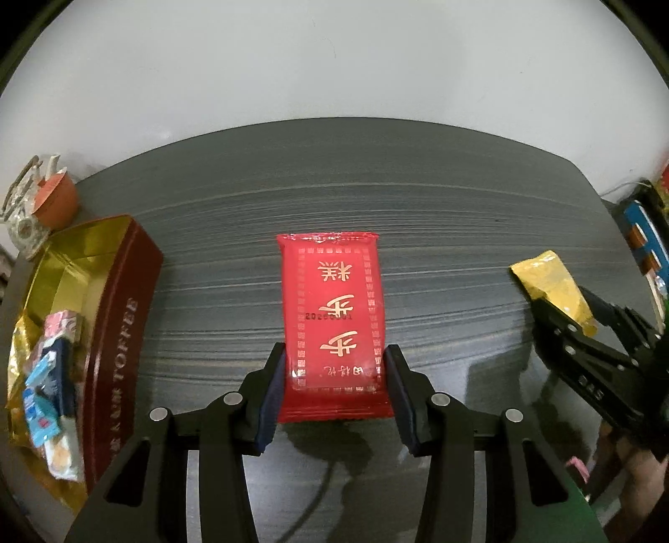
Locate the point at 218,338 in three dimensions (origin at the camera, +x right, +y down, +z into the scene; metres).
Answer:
(-0.079, 0.038, 0.159)

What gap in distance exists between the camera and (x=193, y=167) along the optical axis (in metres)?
0.255

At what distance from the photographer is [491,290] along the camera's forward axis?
0.591 feet

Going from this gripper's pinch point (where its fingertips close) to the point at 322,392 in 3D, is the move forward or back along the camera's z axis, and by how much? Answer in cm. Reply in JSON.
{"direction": "back", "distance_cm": 2.1}

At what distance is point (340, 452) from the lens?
126mm

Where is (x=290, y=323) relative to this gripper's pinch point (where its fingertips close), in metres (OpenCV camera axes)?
(-0.021, -0.015, -0.009)

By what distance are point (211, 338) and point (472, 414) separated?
15.8 centimetres

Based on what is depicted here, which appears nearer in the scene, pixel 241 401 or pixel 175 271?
pixel 241 401

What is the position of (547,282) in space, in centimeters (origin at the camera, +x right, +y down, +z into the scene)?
(18.0, 0.0, 16.2)

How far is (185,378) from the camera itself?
0.471 feet

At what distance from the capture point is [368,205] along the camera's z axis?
21.9 centimetres

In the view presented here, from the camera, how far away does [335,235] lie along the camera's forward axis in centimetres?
14.4

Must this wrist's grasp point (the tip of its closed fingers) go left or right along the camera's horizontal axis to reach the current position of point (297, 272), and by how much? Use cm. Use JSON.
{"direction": "left", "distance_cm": 1.9}

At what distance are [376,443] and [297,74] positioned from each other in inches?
14.98

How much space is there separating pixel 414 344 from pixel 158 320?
188mm

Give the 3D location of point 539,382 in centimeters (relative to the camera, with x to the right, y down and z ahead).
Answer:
(15.9, 7.8, 14.2)

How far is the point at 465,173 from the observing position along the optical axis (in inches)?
10.07

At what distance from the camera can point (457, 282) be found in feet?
0.600

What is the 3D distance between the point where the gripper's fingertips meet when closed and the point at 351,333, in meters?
0.017

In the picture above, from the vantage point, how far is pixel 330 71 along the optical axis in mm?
244

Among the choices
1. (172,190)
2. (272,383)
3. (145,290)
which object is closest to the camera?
(272,383)

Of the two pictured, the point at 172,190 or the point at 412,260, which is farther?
the point at 172,190

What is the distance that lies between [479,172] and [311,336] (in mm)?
287

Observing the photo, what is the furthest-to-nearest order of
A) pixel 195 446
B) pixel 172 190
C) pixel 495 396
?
1. pixel 172 190
2. pixel 495 396
3. pixel 195 446

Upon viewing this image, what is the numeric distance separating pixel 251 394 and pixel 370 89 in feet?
1.174

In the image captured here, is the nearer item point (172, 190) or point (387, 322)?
point (387, 322)

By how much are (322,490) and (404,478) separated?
0.049 meters
